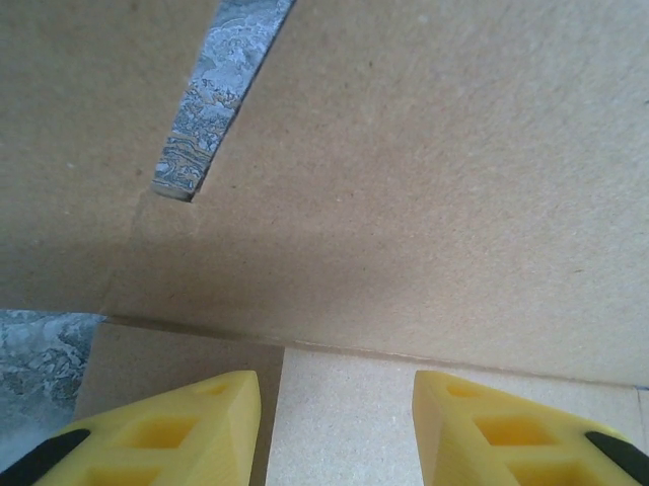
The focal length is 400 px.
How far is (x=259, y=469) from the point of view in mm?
93

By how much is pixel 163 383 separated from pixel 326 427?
0.160 feet

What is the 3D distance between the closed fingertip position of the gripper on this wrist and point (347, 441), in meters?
0.04

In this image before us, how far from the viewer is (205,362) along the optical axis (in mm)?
95

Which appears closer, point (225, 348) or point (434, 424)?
point (434, 424)

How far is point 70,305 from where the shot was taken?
0.313 ft

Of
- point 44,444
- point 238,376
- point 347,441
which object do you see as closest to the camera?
point 44,444

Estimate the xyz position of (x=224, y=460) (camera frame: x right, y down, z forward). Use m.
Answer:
(-0.018, 0.038, 0.068)

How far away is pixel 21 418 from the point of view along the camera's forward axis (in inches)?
3.51

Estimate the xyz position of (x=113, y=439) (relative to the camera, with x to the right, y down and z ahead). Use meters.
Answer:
(-0.034, 0.031, 0.061)

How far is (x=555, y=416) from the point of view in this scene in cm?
6.7

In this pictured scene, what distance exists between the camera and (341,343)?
4.96 inches

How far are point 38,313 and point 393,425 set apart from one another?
106 mm

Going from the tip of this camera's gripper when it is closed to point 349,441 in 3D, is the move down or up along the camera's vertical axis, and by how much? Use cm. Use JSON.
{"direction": "down", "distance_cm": 2.4}

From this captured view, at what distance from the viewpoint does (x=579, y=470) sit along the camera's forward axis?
55 mm

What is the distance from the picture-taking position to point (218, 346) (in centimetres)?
9.7

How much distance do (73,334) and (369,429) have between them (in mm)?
87

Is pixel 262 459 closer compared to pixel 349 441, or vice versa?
pixel 262 459

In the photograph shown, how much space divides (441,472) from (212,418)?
42 millimetres

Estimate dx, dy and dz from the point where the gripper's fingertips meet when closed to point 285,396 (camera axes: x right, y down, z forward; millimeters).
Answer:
(-14, 9, 20)

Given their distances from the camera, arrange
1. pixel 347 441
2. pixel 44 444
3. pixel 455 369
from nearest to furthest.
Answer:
pixel 44 444, pixel 347 441, pixel 455 369

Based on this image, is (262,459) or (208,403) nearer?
(208,403)

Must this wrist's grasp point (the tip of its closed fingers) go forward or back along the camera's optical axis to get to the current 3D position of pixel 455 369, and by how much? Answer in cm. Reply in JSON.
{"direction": "forward", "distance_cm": 6.1}

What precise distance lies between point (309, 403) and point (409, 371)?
41mm

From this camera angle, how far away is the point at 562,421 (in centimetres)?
6.5

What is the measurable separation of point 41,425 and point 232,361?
0.04 m

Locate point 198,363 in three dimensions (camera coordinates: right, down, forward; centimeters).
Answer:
(-3.1, 2.9, 9.5)
